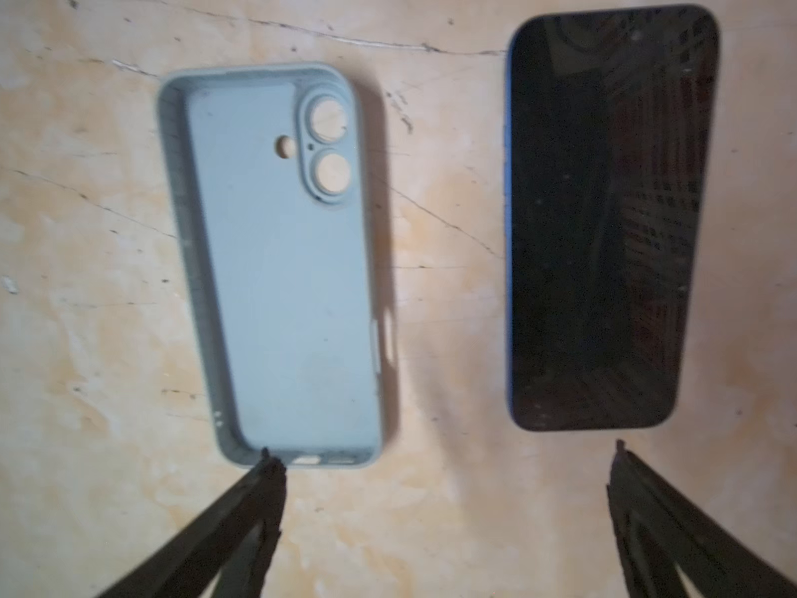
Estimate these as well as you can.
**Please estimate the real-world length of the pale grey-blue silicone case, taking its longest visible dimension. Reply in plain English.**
That's around 0.156 meters.

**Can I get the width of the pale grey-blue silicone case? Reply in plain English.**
0.077 meters, roughly.

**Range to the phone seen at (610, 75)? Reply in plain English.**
Looks like 0.114 meters.

